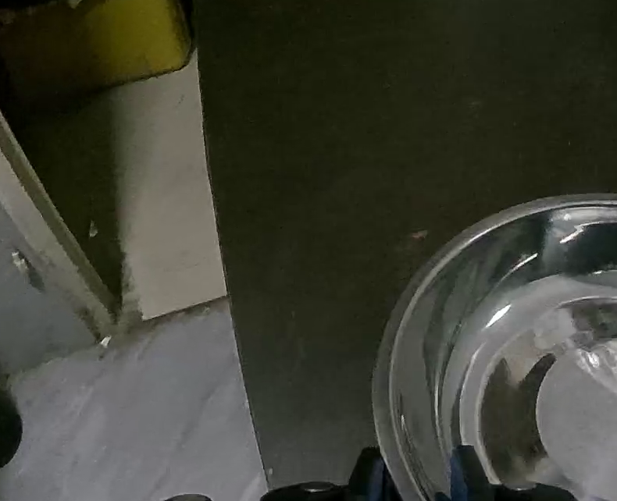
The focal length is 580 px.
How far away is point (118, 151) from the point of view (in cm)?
144.9

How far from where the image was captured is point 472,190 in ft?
0.843

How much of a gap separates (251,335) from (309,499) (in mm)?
133

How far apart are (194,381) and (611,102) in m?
0.905

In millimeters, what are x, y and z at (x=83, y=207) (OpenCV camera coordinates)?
(-547, -113, 1339)

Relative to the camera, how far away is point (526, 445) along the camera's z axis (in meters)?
0.166

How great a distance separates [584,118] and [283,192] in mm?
163

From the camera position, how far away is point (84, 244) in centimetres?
105.8

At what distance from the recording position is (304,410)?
0.666 ft

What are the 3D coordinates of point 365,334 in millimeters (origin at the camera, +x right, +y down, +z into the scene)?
(21, 32, 218)

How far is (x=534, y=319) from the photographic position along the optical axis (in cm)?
19.0

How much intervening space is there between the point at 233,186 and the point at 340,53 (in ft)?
0.386

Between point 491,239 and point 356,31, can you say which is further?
point 356,31

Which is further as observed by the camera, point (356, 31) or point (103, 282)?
point (103, 282)

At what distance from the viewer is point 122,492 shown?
931 millimetres

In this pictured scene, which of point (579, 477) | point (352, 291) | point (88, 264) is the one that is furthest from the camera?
point (88, 264)

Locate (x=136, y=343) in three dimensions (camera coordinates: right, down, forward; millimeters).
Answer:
(-344, 175, 1113)

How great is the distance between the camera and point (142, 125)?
4.926 feet

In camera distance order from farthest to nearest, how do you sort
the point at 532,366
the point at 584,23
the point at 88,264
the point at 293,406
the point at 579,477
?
1. the point at 88,264
2. the point at 584,23
3. the point at 293,406
4. the point at 532,366
5. the point at 579,477

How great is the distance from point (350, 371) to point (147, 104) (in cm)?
149.6

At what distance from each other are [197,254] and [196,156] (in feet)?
0.989

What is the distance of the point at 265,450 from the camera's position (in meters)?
0.196

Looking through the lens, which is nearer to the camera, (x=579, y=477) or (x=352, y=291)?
(x=579, y=477)
